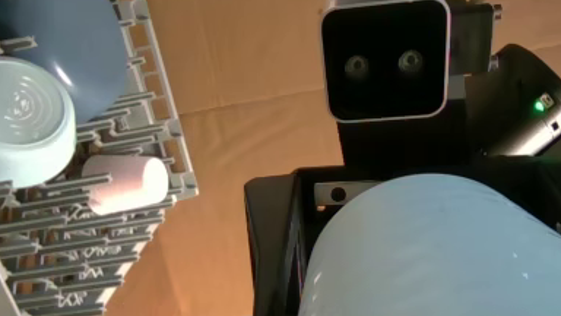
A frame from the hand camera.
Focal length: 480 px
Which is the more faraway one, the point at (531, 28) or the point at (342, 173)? point at (531, 28)
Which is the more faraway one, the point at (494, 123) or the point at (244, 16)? point at (244, 16)
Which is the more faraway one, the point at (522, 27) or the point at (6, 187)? point at (522, 27)
